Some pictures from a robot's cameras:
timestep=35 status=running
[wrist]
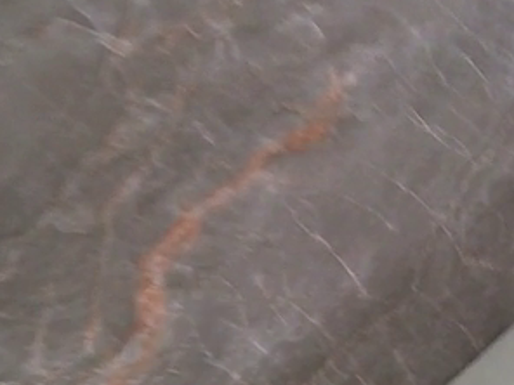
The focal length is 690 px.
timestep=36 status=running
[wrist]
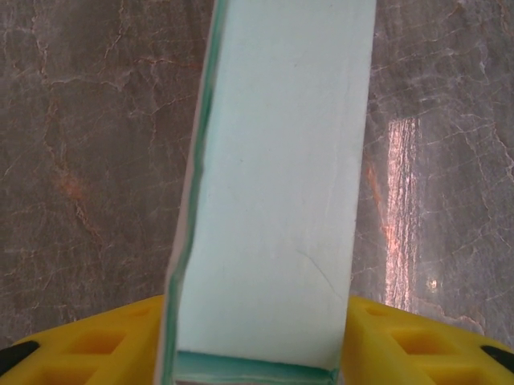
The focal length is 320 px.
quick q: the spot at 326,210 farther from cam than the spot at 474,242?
No.
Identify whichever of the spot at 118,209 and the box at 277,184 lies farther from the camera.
The spot at 118,209.
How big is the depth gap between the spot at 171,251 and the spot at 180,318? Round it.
0.10 m.
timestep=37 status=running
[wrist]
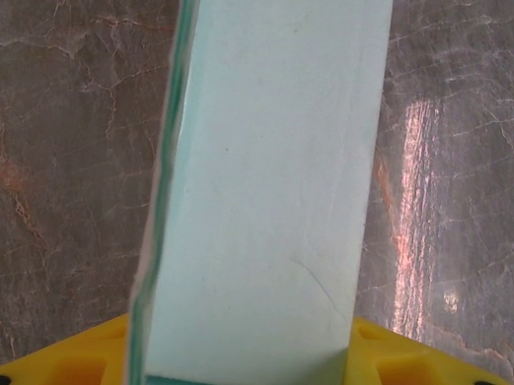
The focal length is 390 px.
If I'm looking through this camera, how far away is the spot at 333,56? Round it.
0.08 m.
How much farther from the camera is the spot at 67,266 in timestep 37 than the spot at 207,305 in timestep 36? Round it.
0.10 m.
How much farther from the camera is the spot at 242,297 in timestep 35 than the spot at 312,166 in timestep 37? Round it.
0.10 m.
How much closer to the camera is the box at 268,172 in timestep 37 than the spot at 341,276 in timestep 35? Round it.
0.11 m.
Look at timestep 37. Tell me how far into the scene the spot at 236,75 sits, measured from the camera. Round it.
0.07 m.
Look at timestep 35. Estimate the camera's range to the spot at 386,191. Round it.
0.19 m.
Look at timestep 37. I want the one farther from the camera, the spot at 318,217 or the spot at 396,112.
The spot at 396,112.
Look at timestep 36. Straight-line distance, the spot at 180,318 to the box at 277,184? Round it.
0.04 m.
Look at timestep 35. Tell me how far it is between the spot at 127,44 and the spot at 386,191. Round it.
0.08 m.
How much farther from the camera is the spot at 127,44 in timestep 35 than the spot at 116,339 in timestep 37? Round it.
0.11 m.
